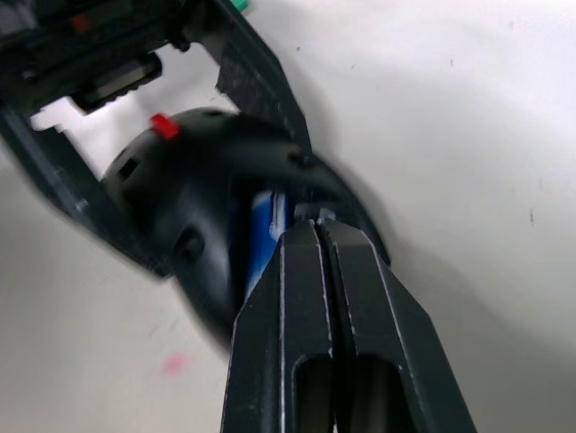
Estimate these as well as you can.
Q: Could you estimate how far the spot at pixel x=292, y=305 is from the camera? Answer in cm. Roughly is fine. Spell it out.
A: Six centimetres.
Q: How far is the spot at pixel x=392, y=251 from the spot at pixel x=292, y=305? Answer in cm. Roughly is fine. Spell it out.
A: Seven centimetres.
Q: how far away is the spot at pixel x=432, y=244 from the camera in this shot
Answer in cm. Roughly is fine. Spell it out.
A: Thirteen centimetres.
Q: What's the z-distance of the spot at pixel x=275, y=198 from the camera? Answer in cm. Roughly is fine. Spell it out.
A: Twelve centimetres.
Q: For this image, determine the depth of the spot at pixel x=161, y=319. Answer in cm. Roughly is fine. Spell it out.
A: Twelve centimetres.
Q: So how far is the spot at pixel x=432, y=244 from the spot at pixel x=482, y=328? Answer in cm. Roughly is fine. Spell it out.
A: Three centimetres.
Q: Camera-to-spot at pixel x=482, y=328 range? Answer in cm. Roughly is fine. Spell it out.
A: Eleven centimetres.
